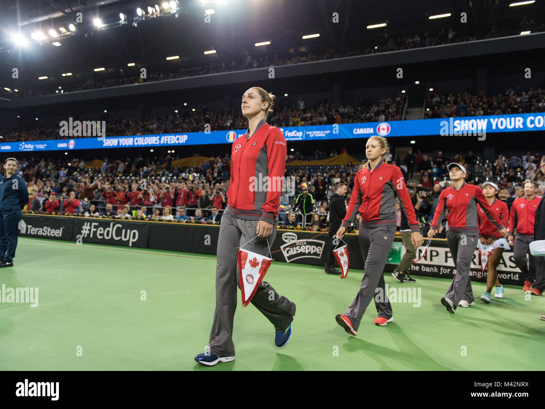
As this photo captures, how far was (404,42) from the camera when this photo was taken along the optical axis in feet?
78.6

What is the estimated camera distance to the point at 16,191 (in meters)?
6.98

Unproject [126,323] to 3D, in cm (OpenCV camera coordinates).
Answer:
(-165, 134, 398)

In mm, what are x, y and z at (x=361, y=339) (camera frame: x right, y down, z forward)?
(931, 1403, 3677)

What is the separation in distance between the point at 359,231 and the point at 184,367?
2455mm

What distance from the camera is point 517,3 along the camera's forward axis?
72.1ft

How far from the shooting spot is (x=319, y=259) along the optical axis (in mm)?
9056

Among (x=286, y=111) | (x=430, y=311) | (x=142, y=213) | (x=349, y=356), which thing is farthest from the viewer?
(x=286, y=111)

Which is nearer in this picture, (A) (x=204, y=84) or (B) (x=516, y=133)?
(B) (x=516, y=133)

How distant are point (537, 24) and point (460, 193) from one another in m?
23.8

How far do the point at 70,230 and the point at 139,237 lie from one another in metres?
3.21

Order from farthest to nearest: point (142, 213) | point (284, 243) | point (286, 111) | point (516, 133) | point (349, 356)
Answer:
point (286, 111) → point (516, 133) → point (142, 213) → point (284, 243) → point (349, 356)

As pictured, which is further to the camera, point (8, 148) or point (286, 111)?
point (8, 148)

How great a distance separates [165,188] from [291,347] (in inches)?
476

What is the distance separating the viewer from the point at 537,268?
6.15 metres

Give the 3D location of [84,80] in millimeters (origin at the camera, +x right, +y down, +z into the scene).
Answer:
(-19779, -13025, 37167)

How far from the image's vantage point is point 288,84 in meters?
26.9

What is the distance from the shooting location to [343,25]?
1012 inches

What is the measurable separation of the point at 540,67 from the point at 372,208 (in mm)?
24279

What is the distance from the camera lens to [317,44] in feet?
92.7

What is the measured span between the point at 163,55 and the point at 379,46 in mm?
19913

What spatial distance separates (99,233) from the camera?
39.7ft

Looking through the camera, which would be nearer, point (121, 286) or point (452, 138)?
point (121, 286)
